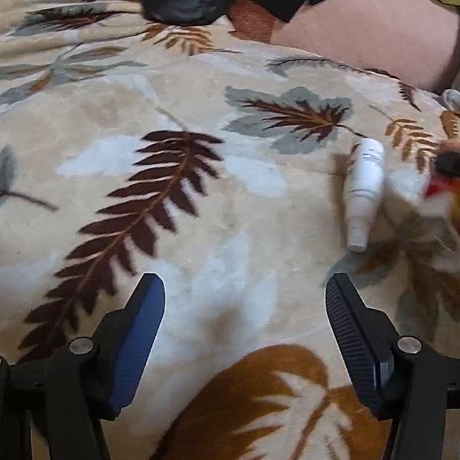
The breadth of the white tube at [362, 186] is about 2.9 cm.
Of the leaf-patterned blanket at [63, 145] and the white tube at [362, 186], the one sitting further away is the white tube.
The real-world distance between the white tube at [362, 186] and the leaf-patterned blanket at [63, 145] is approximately 21.3 cm.
